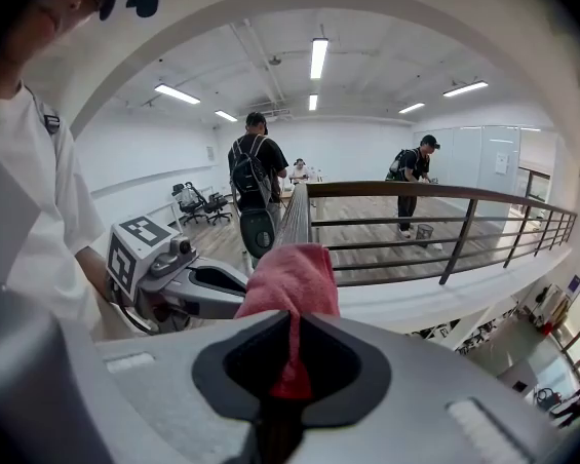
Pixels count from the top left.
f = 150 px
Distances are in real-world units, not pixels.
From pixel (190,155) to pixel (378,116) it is 20.8 ft.
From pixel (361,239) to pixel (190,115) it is 18.0 ft.
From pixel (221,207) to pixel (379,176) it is 17.9 ft.
